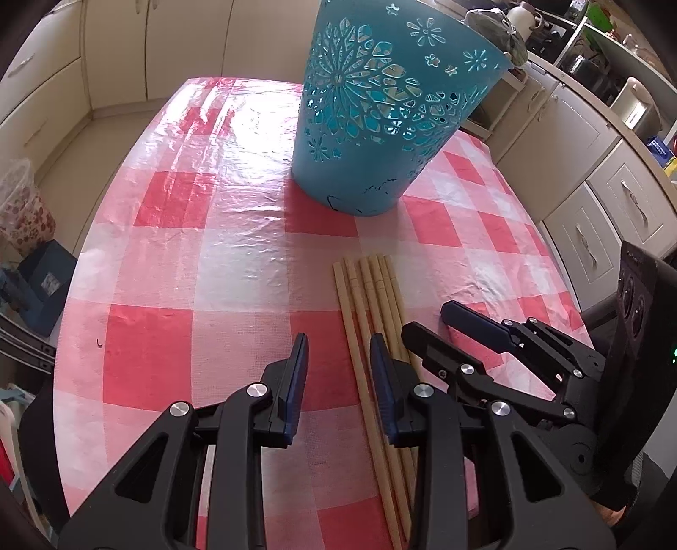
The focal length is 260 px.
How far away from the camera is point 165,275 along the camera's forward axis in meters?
0.128

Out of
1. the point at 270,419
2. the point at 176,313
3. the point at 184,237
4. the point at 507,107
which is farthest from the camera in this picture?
the point at 507,107

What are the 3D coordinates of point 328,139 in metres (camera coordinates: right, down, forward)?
(-0.005, -0.085, 0.147)

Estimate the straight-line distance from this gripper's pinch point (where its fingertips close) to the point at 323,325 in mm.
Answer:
19

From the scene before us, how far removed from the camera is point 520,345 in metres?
0.127

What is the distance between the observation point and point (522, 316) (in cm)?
20.5

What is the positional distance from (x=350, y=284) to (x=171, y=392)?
12.4 cm

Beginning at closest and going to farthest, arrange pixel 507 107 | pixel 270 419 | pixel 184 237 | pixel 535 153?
pixel 270 419 → pixel 184 237 → pixel 535 153 → pixel 507 107

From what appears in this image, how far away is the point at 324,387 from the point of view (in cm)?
12.9

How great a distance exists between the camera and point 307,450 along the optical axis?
109 millimetres

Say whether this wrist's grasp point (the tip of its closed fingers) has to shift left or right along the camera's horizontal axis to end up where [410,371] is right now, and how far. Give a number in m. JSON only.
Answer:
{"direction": "right", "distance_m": 0.028}

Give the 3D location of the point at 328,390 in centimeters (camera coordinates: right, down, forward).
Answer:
(-0.5, 6.1, 12.9)

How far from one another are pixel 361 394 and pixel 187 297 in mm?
110

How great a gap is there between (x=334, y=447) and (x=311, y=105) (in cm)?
19.7

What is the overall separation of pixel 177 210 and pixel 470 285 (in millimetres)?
236

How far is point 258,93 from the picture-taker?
0.256 m

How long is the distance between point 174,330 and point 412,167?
176mm

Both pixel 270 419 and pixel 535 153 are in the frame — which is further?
pixel 535 153

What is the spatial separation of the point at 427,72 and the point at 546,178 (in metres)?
0.878

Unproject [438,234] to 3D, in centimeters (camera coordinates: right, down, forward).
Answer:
(9.2, -3.7, 22.2)

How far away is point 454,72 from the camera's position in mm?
89

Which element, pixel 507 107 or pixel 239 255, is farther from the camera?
pixel 507 107

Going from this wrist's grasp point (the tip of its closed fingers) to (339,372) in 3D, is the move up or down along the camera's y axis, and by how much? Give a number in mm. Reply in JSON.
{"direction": "down", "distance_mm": 18}

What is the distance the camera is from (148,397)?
0.094m

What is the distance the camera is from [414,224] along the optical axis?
217 millimetres

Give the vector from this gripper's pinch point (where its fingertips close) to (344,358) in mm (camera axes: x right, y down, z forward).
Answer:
(4, 12, 10)
